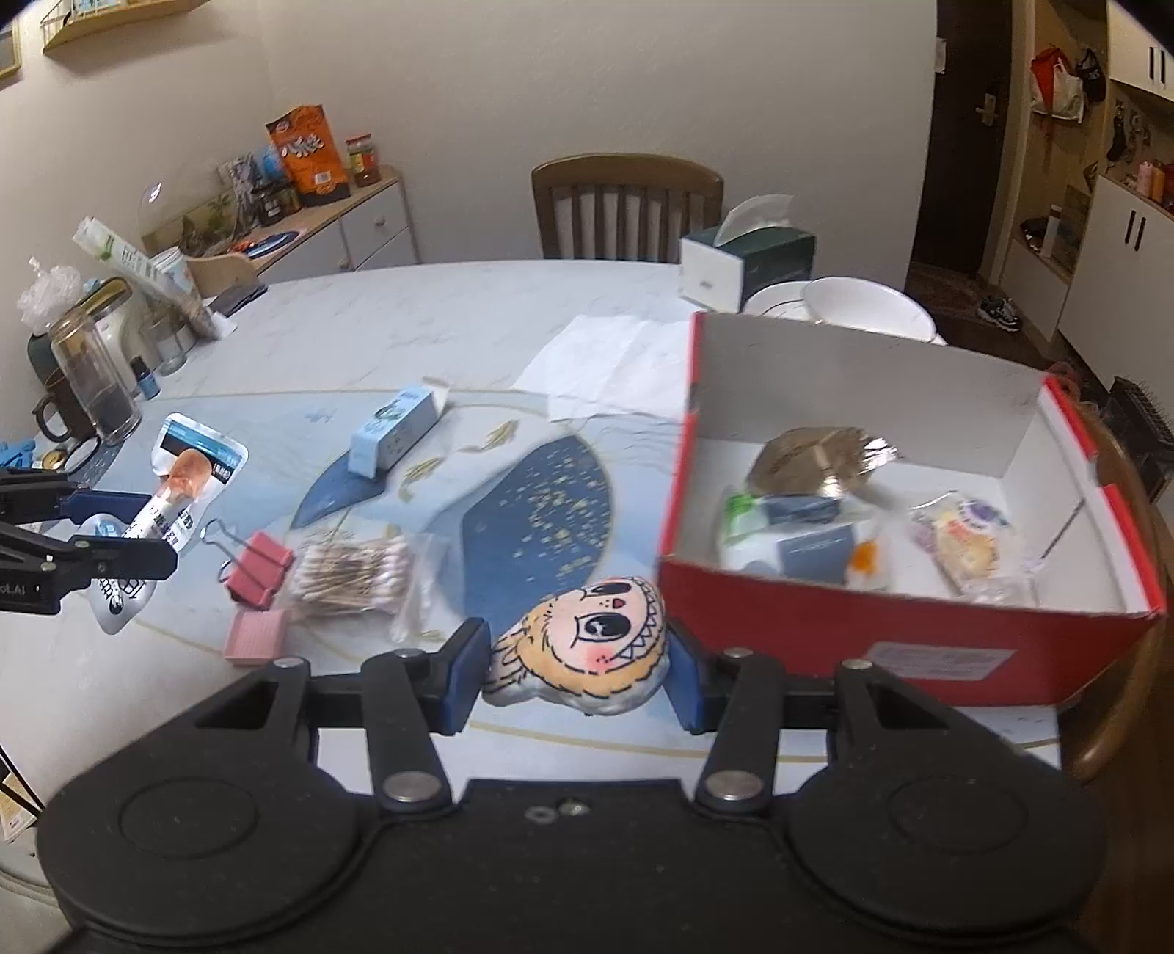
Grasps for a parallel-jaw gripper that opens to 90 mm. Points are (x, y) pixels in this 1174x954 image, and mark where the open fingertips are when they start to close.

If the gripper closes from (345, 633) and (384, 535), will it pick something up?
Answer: Yes

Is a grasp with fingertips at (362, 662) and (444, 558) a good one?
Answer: No

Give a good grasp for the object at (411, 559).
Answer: [[321, 630], [407, 537]]

